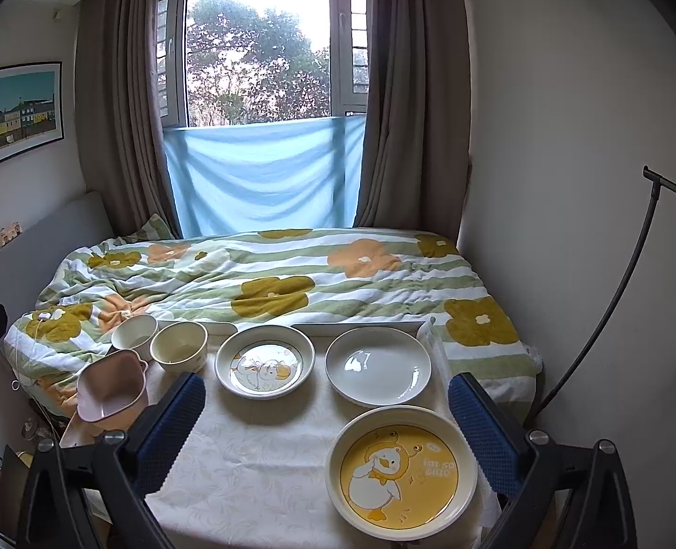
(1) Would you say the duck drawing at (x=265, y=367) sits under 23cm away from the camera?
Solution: No.
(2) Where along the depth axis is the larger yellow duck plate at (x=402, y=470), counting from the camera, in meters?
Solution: 0.297m.
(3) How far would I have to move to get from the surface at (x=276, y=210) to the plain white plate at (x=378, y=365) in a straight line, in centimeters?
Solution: 127.7cm.
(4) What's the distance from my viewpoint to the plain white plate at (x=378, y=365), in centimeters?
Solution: 46.6cm.
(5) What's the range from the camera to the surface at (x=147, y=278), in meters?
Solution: 0.979m.
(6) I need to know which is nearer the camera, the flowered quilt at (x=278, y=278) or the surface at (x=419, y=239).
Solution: The flowered quilt at (x=278, y=278).
